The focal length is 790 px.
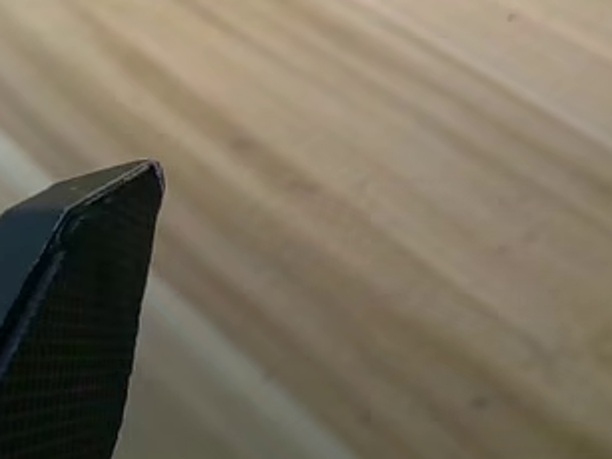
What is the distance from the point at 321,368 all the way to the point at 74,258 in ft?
0.483

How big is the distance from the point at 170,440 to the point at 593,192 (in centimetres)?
14.9

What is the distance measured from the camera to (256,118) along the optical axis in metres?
0.267

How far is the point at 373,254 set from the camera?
0.775ft

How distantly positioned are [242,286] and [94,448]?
0.147 m

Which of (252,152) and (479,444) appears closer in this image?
(479,444)

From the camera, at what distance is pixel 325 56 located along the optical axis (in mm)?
285

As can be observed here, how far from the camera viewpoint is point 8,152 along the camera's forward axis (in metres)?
0.258

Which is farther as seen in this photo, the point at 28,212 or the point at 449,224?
the point at 449,224

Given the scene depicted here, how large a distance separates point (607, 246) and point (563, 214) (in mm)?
17

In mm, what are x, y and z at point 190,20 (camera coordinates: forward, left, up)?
(297, 44, 80)

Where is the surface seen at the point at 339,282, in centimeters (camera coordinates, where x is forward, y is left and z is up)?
(23.1, -1.0, -1.5)

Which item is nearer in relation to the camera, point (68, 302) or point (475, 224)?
point (68, 302)

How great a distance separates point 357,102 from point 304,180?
40 mm

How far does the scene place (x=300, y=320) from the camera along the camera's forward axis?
0.223 metres

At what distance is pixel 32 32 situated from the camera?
292 millimetres

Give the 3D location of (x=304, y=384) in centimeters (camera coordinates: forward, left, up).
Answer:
(21.3, 0.0, -4.0)

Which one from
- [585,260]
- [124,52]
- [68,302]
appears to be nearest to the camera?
[68,302]

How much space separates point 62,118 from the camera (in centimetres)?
26.7

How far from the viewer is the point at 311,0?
30.5cm

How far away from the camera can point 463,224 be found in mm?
243

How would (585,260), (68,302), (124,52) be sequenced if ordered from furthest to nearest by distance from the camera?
(124,52) → (585,260) → (68,302)

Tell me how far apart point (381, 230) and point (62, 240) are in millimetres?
174
